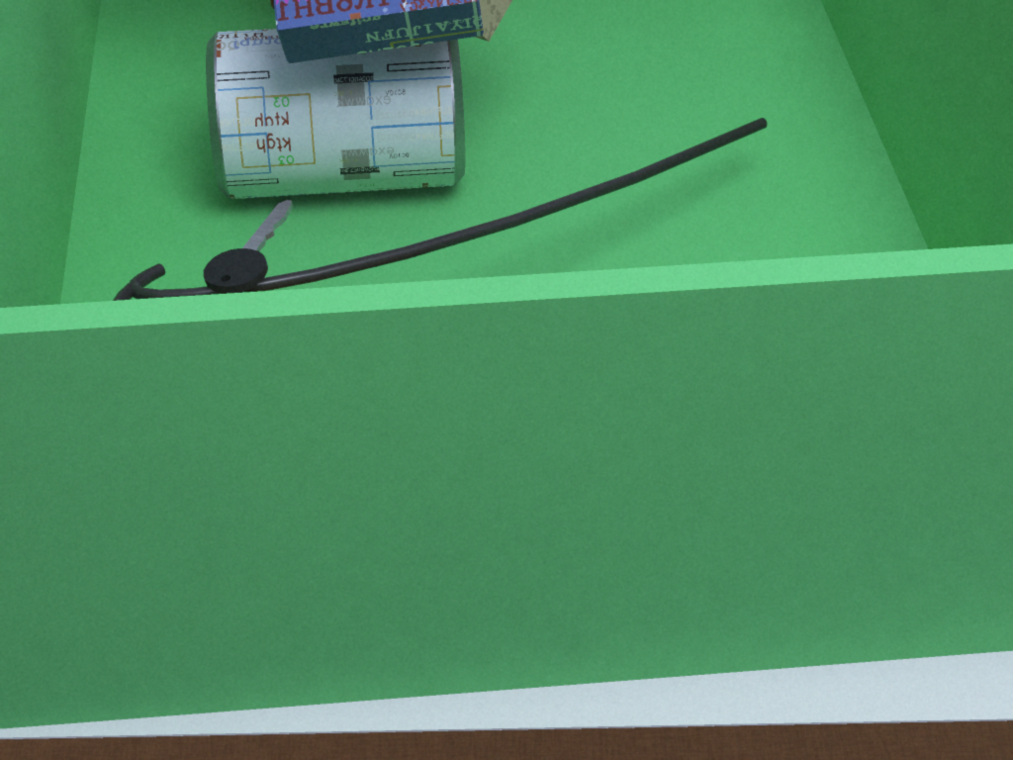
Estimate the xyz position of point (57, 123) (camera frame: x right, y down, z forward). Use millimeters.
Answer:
(-197, -113, 838)

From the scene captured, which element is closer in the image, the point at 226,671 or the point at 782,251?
the point at 226,671

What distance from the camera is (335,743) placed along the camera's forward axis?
1.455 metres

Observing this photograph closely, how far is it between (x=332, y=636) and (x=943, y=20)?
37.3 centimetres

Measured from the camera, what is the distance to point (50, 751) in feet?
4.760

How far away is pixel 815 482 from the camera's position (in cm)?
60.3

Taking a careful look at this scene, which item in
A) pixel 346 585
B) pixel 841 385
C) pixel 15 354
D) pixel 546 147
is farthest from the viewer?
pixel 546 147

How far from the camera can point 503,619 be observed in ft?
2.071

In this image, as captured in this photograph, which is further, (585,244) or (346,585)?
(585,244)

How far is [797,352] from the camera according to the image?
0.566 m

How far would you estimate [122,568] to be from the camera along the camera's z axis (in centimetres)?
59.9

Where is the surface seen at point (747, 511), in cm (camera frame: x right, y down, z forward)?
(7.7, 4.2, 60.8)

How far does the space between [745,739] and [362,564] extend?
0.903 m

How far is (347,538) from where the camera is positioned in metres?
0.600

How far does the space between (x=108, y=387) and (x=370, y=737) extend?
3.110ft

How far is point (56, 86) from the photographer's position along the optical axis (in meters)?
0.842

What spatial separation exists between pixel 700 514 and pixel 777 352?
0.068 meters

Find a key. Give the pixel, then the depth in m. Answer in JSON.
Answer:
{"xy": [245, 260], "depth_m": 0.725}
